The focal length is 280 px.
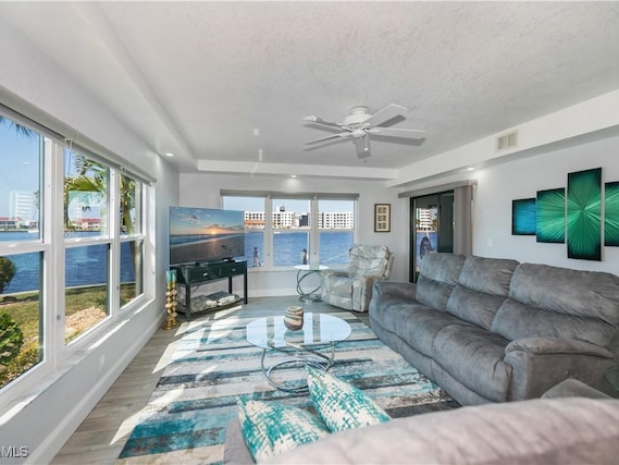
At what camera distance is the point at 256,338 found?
8.26 feet

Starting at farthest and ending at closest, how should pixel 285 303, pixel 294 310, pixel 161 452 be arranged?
pixel 285 303 → pixel 294 310 → pixel 161 452

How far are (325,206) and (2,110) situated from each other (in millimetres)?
4923

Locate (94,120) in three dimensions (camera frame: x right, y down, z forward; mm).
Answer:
(-1620, -840, 2083)

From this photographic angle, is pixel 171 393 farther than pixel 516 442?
Yes

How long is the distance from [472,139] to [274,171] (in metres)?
2.96

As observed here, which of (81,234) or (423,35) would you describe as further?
(81,234)

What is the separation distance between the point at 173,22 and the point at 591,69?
2.83m

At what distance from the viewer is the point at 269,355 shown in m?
2.93

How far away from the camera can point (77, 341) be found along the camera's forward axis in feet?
6.68

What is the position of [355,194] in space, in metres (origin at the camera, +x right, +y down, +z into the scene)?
(0.92, -0.78, 5.85)

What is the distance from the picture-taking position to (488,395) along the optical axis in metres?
1.85

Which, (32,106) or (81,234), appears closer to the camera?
(32,106)

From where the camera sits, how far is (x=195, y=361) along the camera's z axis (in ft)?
9.17

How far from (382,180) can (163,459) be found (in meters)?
5.27

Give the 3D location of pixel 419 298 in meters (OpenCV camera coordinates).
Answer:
(1.29, 0.79, 3.40)

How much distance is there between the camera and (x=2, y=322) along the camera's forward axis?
1.44 meters

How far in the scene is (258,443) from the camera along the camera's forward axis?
741 mm

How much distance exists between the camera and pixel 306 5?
4.74ft

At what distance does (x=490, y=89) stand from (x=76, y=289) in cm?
365

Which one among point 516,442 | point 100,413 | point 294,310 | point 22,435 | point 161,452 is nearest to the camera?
point 516,442

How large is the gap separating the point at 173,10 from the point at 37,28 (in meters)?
0.66

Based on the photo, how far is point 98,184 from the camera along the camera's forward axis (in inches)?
96.6
